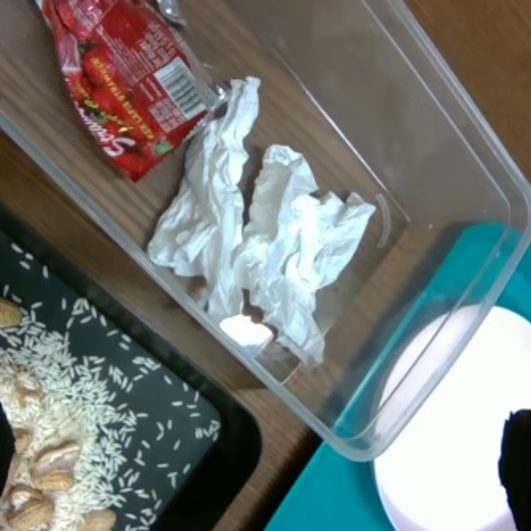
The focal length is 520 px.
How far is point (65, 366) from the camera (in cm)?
28.5
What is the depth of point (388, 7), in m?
0.261
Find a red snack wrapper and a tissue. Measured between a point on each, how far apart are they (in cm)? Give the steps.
Red snack wrapper: at (140, 99), depth: about 27.9 cm
Tissue: at (197, 236), depth: about 29.7 cm
Difference in the image plane: about 7.9 cm
Depth difference = 29.7 - 27.9 = 1.8 cm
Straight-line distance = sqrt(difference in the image plane^2 + depth difference^2) = sqrt(7.9^2 + 1.8^2) = 8.1 cm
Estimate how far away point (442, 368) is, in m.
0.267
